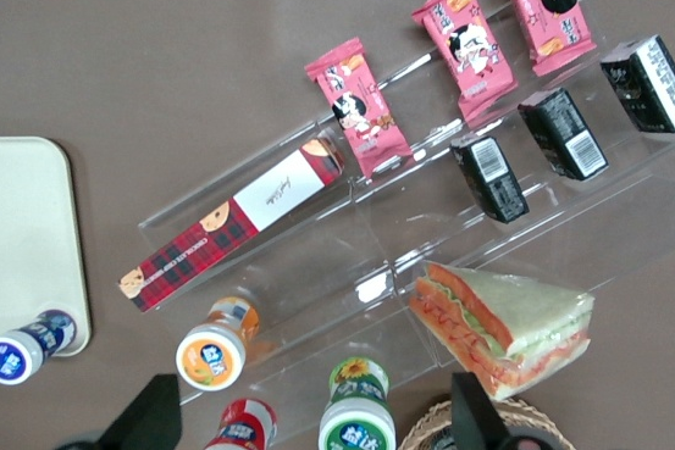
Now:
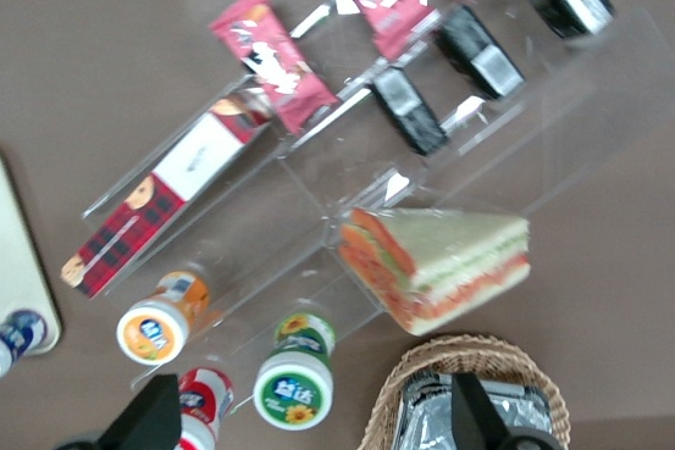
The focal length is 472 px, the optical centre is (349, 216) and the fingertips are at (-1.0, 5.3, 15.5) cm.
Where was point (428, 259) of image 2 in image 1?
[520, 329]
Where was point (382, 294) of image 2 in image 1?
[460, 354]
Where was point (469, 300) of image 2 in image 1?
[544, 371]
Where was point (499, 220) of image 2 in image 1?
[571, 295]
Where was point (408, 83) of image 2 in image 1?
[500, 153]
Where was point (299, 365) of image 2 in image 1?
[369, 413]
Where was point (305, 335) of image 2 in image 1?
[368, 382]
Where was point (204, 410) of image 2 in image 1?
[256, 444]
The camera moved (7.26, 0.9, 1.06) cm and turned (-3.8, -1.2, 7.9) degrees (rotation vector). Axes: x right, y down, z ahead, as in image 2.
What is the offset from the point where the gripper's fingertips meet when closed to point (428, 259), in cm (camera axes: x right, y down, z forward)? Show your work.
Match in image 1: (520, 329)
Lens distortion: small
With the camera's turn undone = (520, 329) rotated by (3.8, 1.2, -7.9) degrees = (541, 272)
Parallax in x = 541 - 428 = 113 px
Pixels from centre = 541 - 349 = 192 px
Depth = (focal length · move right - pixels from centre · move ahead) / parallax = (472 · 7.26 - 192 · 1.06) / 113 = (3426.72 - 203.52) / 113 = 3223.2 / 113 = 28.5 cm
Right of the camera = (x - centre x) · depth / focal length = (428 - 349) · 28.5 / 472 = 4.8 cm
Down from the camera = (y - centre y) · depth / focal length = (259 - 216) · 28.5 / 472 = 2.6 cm
Offset = (right, down, depth) - fingertips = (4.8, 2.6, 28.5) - (-1.0, 5.3, 15.5) = (5.8, -2.7, 13.0) cm
Between the fingers? no
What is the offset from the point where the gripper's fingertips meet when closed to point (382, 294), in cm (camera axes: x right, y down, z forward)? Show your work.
Match in image 1: (460, 354)
Lens distortion: small
With the camera's turn undone = (460, 354) rotated by (3.8, 1.2, -7.9) degrees = (484, 304)
Parallax in x = 484 - 382 = 102 px
Pixels from centre = 484 - 349 = 135 px
Depth = (focal length · move right - pixels from centre · move ahead) / parallax = (472 · 7.26 - 135 · 1.06) / 102 = (3426.72 - 143.1) / 102 = 3283.62 / 102 = 32.2 cm
Right of the camera = (x - centre x) · depth / focal length = (382 - 349) · 32.2 / 472 = 2.3 cm
Down from the camera = (y - centre y) · depth / focal length = (294 - 216) · 32.2 / 472 = 5.3 cm
Offset = (right, down, depth) - fingertips = (2.3, 5.3, 32.2) - (-1.0, 5.3, 15.5) = (3.3, 0.0, 16.7) cm
Between the fingers? no
